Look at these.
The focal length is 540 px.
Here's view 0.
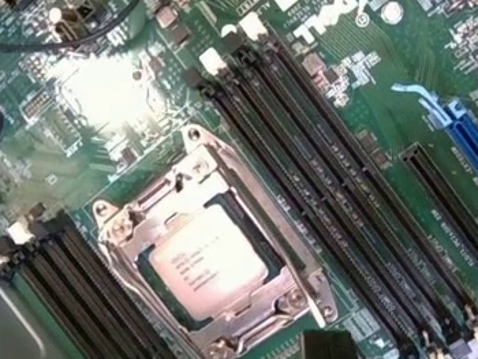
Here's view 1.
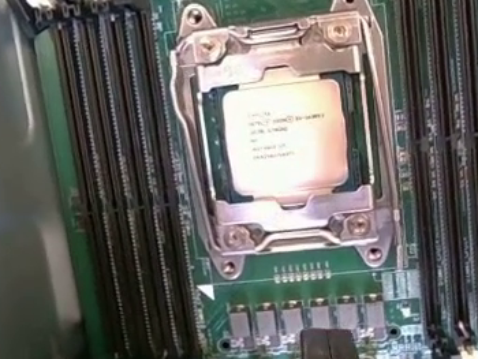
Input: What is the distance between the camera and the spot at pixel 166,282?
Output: 0.214 metres.
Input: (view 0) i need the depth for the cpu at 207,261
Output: 0.230 metres.
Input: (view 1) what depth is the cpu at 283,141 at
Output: 0.192 metres.
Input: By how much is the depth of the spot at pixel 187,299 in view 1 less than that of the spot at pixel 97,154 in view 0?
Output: 0.035 metres.
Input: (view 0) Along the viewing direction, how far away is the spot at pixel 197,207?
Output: 0.228 metres.
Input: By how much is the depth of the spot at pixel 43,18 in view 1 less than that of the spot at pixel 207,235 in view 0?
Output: 0.031 metres.
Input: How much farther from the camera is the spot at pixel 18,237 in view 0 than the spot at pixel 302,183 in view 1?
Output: 0.046 metres.
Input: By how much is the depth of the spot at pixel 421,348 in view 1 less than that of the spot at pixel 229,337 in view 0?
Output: 0.034 metres.
